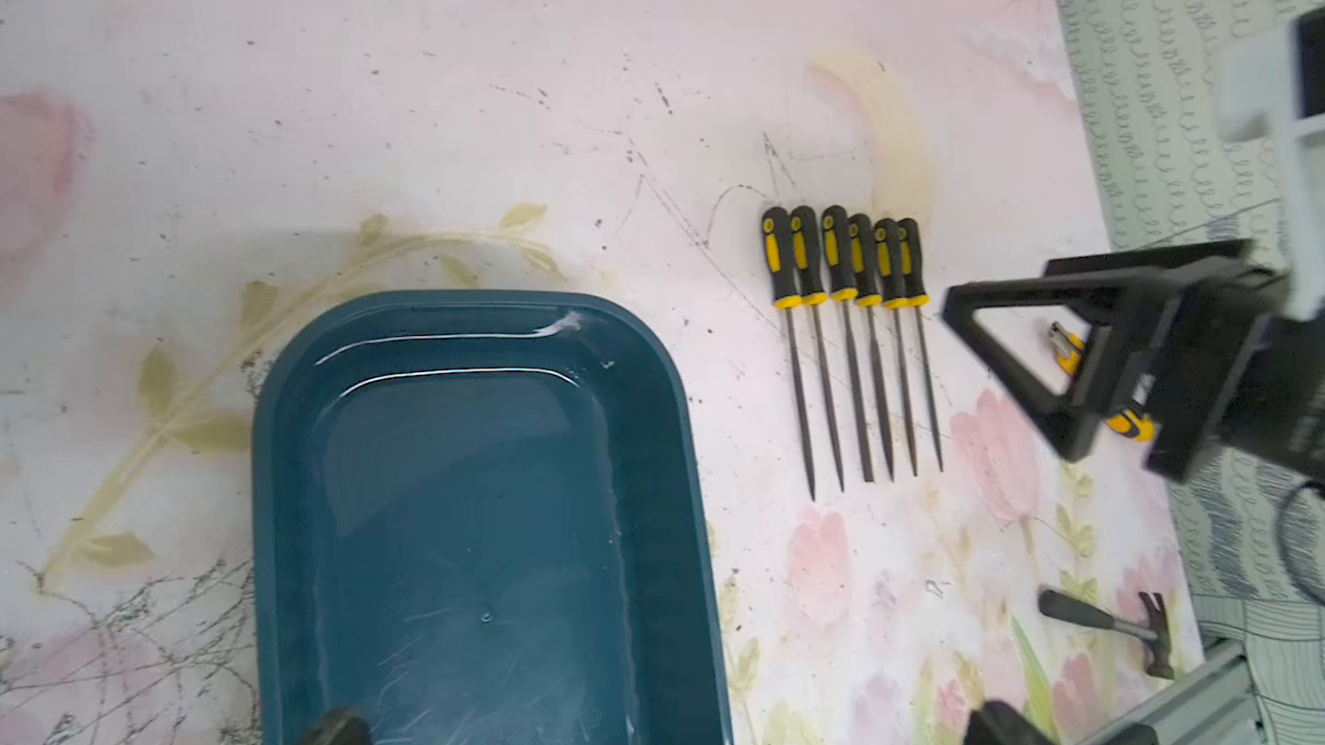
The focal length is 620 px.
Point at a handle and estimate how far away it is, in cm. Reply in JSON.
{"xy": [788, 301], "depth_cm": 40.3}
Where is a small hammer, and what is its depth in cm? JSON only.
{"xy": [1060, 605], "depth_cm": 48.6}
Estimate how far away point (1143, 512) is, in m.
0.585
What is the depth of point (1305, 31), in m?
0.195
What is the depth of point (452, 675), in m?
0.273
